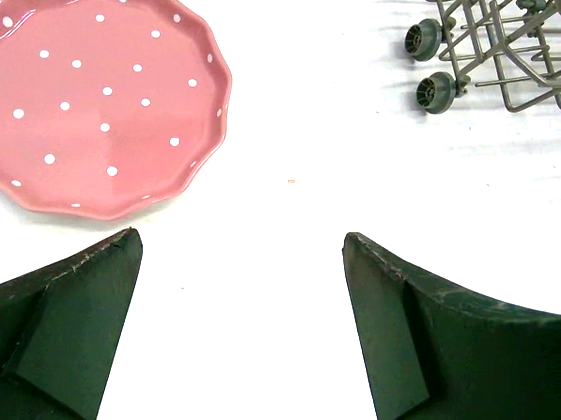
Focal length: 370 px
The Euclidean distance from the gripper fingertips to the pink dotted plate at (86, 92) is 19.7 cm.
